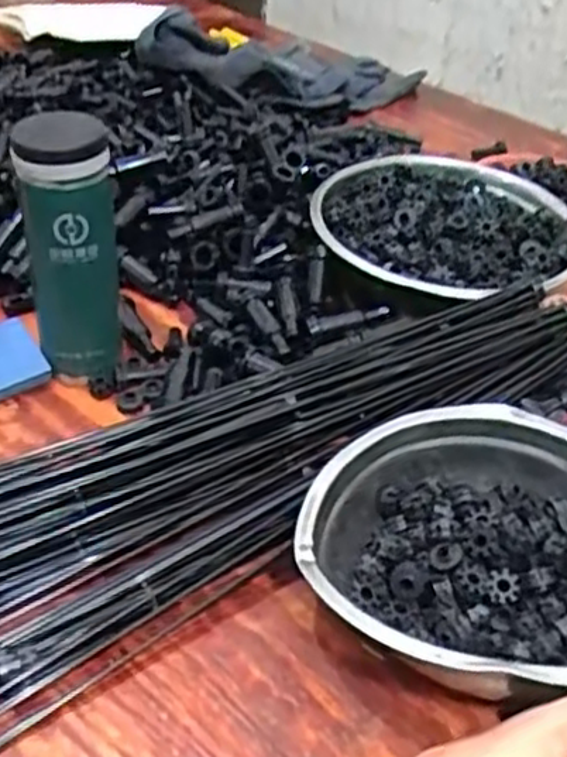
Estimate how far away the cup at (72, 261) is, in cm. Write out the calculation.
Endpoints: (54, 111), (90, 377)
Actual span ≈ 18.2 cm
Span in pixels = sqrt((90 - 54)^2 + (377 - 111)^2) = 268 px
Focal length ≈ 880 px
Depth = focal length * actual span / span in pixels = 880 * 18.2 / 268 = 59.8 cm
